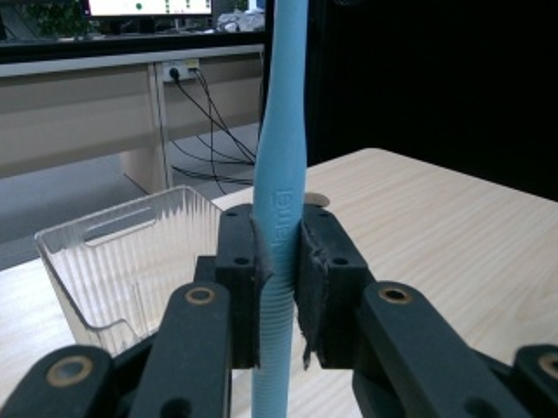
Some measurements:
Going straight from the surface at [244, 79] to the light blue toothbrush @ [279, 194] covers 184 cm.
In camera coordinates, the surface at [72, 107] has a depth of 138 cm.
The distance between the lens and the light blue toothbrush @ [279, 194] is 9 cm.
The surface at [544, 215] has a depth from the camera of 49 cm.
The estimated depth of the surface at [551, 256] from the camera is 42 cm.
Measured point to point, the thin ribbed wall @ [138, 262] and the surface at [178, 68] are 146 cm apart.
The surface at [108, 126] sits 150 cm from the camera.
